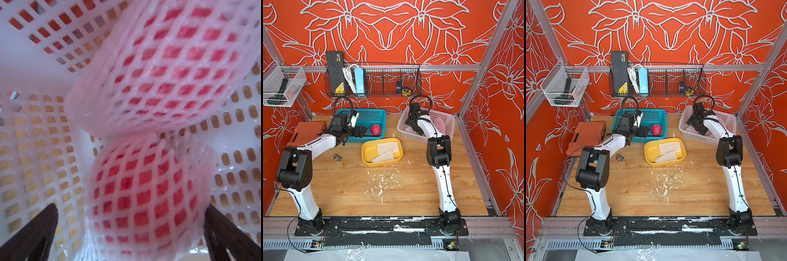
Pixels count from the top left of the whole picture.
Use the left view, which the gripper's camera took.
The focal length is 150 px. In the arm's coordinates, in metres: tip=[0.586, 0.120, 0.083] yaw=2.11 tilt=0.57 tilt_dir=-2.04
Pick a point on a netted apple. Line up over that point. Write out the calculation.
Netted apple: at (142, 198)
Where the gripper would land: (130, 210)
Offset right in the picture ~ 0.011 m
Offset up in the picture ~ 0.012 m
Picture right, in the arm's axes = (cos(yaw), sin(yaw)) = (cos(2.11), sin(2.11)) = (-0.513, 0.858)
Picture up, in the arm's axes = (-sin(yaw), cos(yaw)) = (-0.858, -0.513)
Move = offset right * picture right + offset up * picture up = 0.011 * (-0.513, 0.858) + 0.012 * (-0.858, -0.513) = (-0.016, 0.003) m
New position = tip + move = (0.586, 0.120) + (-0.016, 0.003) = (0.570, 0.123) m
Length of the move = sqrt((-0.016)**2 + 0.003**2) = 0.016 m
Lined up before the move (within 0.02 m)? 0.016 < 0.02, so yes
